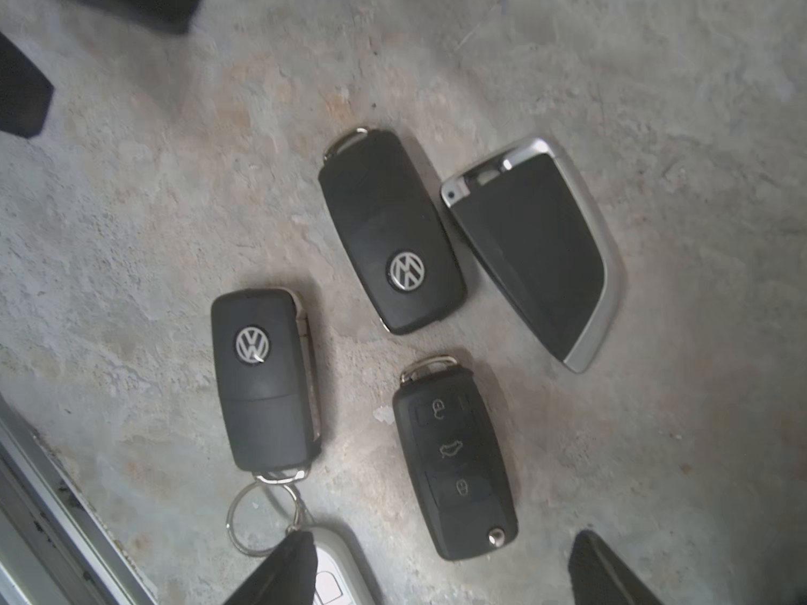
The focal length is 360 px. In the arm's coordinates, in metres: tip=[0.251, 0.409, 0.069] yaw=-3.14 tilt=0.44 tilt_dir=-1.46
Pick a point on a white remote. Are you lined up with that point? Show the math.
White remote: pixel (340, 598)
Where the gripper would land: (448, 481)
Offset right in the picture ≈ -0.045 m
Offset up in the picture ≈ -0.053 m
Picture right, in the arm's axes = (cos(yaw), sin(yaw)) = (cos(-3.14), sin(-3.14)) = (-1.000, -0.002)
Picture up, in the arm's axes = (-sin(yaw), cos(yaw)) = (0.002, -1.000)
Move = offset right × picture right + offset up × picture up = -0.045 × (-1.000, -0.002) + (-0.053) × (0.002, -1.000) = (0.045, 0.053) m
Goal = tip + move = (0.251, 0.409) + (0.045, 0.053) = (0.296, 0.462) m
Distance to move = √(0.045² + 0.053²) = 0.070 m
Lined up (within 0.02 m)? 0.070 ≥ 0.02, so no
